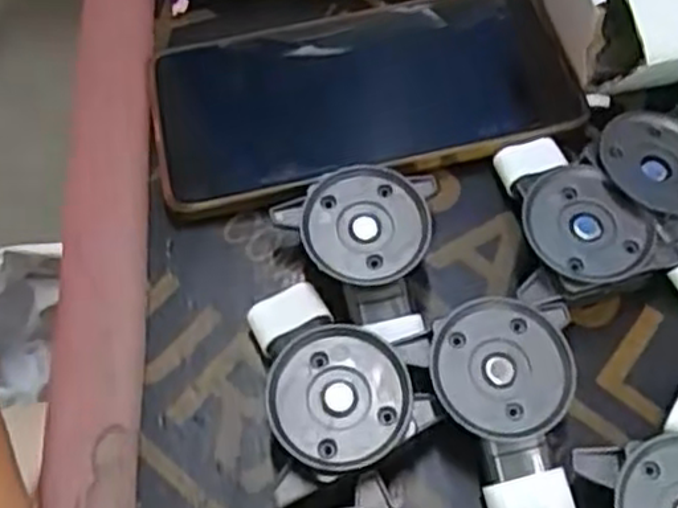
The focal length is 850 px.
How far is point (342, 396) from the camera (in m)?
0.257
